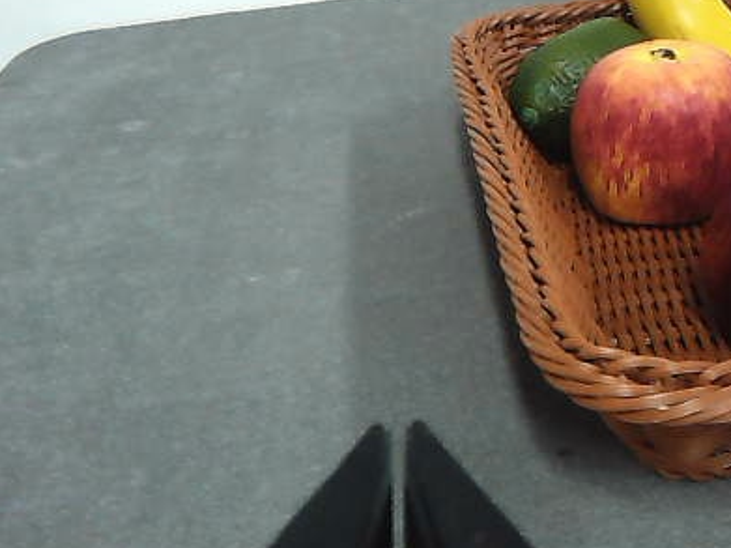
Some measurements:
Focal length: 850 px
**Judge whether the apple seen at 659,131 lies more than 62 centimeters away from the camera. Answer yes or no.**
no

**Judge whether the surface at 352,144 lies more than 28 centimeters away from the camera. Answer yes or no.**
yes

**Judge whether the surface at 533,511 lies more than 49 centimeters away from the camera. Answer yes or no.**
no

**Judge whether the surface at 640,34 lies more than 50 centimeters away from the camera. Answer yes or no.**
no

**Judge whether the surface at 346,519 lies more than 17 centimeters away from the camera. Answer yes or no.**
no

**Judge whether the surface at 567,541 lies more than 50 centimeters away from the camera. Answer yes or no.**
no

